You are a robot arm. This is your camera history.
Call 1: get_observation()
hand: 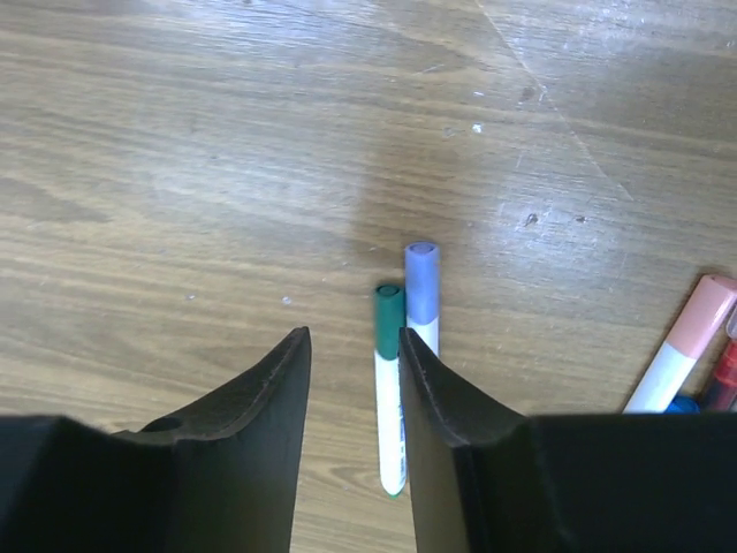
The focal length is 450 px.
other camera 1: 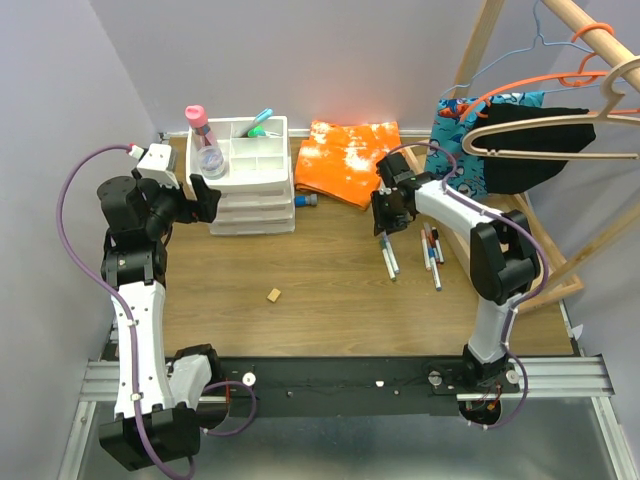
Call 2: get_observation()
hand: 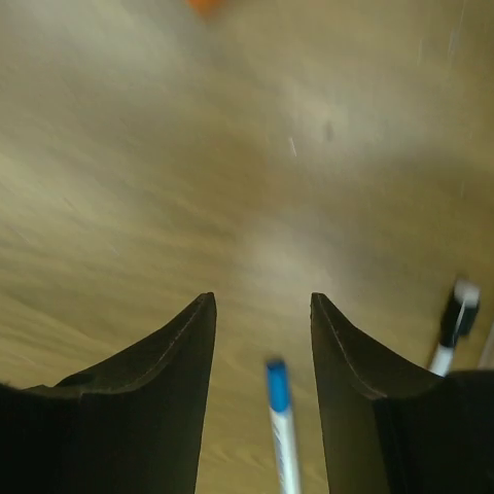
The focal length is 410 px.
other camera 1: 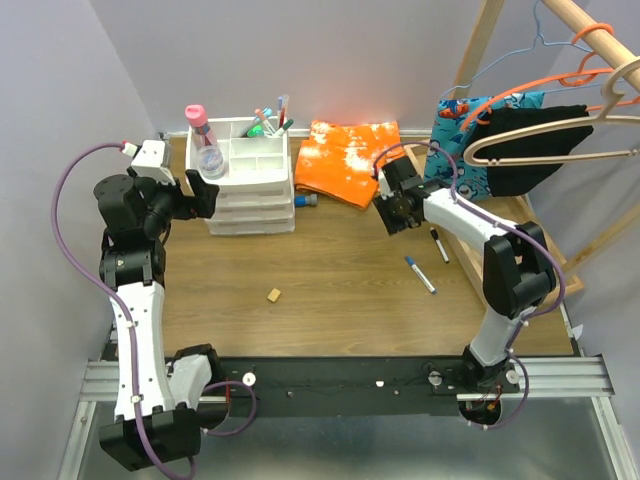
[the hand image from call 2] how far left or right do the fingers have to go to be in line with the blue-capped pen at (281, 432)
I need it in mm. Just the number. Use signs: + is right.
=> 8
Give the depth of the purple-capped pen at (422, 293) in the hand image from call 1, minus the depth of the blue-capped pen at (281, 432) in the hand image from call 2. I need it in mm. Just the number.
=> -76
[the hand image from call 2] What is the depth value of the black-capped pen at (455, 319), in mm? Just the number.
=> 229
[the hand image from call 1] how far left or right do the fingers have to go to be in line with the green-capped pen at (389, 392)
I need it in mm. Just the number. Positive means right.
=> 14
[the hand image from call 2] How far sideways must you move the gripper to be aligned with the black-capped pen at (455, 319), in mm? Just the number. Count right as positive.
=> 107
